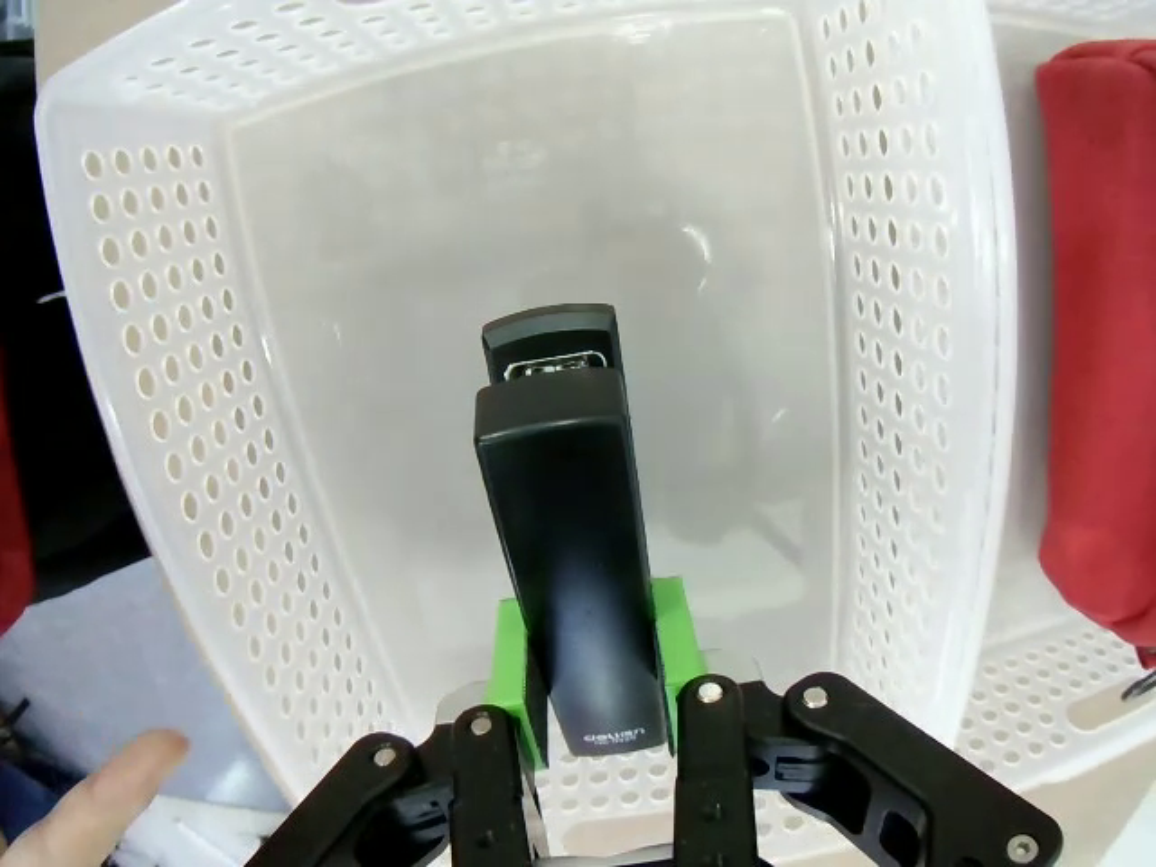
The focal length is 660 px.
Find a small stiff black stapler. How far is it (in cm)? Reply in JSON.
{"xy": [551, 419], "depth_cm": 10.7}
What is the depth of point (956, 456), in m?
0.147
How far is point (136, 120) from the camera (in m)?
0.132
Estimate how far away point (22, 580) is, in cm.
26.1
